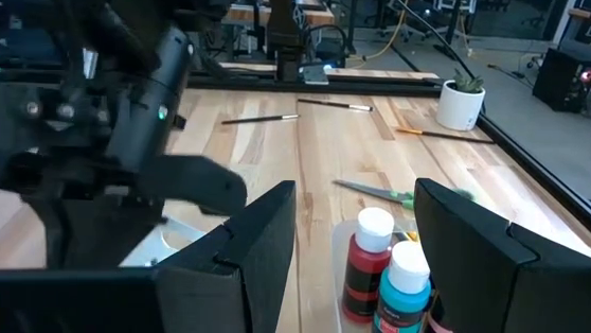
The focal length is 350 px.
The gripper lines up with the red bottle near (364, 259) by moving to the right.
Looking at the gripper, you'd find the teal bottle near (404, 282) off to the right in this shot.
